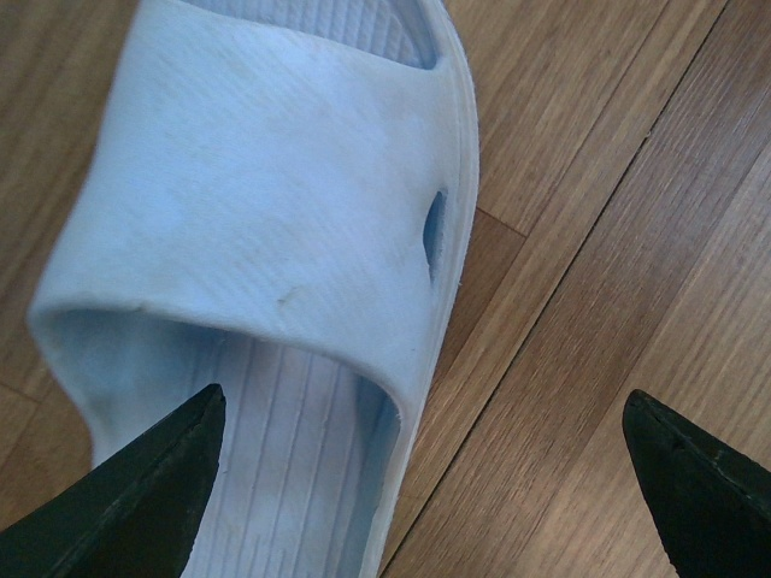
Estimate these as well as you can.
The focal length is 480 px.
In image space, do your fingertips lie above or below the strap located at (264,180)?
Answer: Below.
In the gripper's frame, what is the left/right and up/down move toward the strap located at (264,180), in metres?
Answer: 0.030 left, 0.044 up
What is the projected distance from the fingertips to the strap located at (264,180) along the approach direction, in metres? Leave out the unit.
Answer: 0.011
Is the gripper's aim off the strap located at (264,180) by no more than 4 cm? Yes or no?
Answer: No.
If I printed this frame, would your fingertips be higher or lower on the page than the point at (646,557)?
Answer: Higher.
